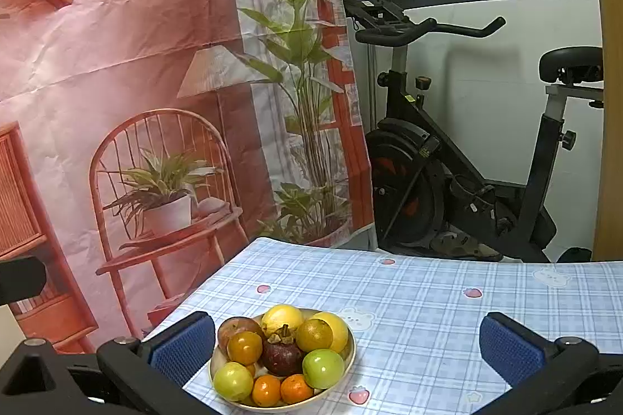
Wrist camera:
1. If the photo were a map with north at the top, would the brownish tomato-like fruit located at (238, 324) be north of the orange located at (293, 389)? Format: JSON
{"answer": "yes"}
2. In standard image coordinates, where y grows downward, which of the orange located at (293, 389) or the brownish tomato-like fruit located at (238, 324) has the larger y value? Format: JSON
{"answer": "the orange"}
